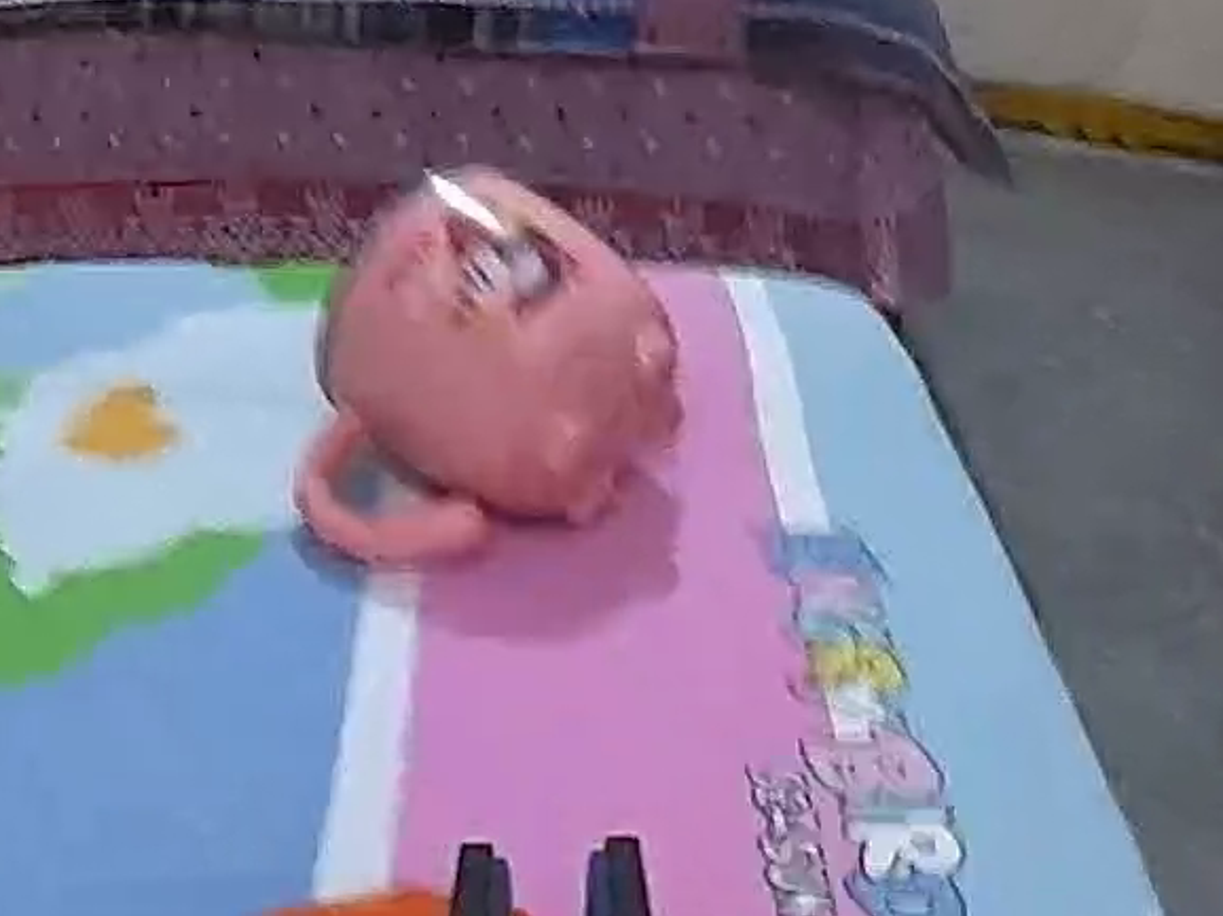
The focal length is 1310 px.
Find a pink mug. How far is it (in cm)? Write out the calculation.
Location: (491, 345)
Edge pixels: (472, 552), (529, 190)
Span in the image = √((529 - 472)² + (552 - 190)²) = 366 px
Physical span ≈ 9.2 cm
Distance from the camera = focal length · physical span / span in the image = 1310 · 9.2 / 366 = 32.9 cm
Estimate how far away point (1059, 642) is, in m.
1.09
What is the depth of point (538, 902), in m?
0.24
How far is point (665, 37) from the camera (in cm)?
97.6
